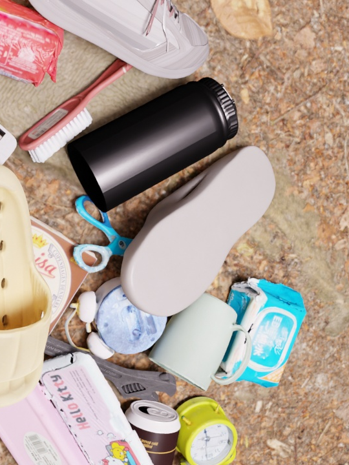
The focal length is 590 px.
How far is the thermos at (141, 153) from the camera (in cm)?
67.0
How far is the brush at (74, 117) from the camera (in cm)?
66.3
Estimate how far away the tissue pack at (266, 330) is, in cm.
77.6
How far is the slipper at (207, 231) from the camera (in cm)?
71.7
